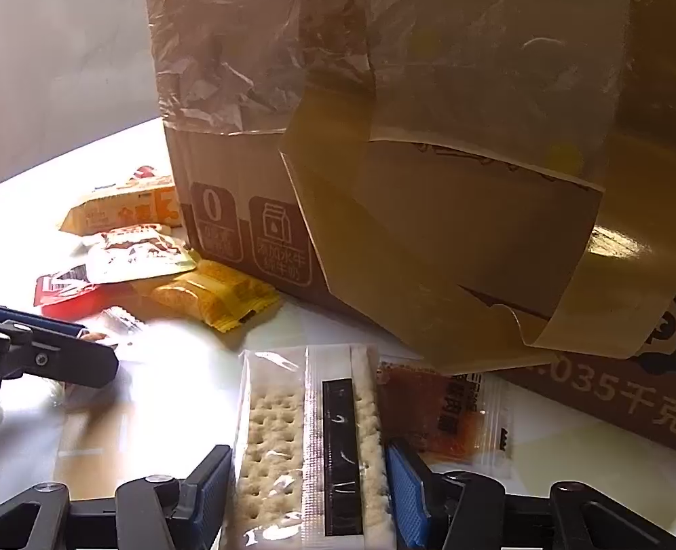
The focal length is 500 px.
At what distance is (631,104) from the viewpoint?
121 millimetres

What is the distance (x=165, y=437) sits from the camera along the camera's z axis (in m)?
0.18

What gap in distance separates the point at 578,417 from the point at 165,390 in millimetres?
169

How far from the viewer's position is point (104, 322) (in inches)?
9.59

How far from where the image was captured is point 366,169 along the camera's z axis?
18.5 cm

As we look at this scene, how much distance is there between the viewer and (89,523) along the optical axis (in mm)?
77

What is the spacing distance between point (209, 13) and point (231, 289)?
130 mm

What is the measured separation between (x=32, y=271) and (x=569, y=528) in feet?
1.10

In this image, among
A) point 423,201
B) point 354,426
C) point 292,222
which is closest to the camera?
point 354,426

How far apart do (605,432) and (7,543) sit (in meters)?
0.19

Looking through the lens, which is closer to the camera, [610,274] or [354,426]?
[610,274]

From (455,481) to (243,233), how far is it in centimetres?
18.4

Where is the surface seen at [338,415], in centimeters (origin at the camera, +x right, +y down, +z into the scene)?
(0.0, 3.9, 13.8)

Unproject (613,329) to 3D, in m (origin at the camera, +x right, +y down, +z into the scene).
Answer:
(0.071, 0.012, 0.117)

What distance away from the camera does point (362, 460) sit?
4.85 inches

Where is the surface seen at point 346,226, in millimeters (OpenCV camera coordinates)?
(2, -14, 143)

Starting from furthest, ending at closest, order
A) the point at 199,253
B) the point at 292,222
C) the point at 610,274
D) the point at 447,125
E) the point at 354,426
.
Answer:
1. the point at 199,253
2. the point at 292,222
3. the point at 447,125
4. the point at 354,426
5. the point at 610,274

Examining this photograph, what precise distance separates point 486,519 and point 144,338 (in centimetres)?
19.6

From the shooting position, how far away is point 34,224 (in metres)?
0.37

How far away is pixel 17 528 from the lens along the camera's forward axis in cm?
6.7

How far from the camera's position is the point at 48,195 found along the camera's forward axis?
427mm

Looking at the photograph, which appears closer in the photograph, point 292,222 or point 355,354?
point 355,354

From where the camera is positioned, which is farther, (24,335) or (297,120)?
(297,120)
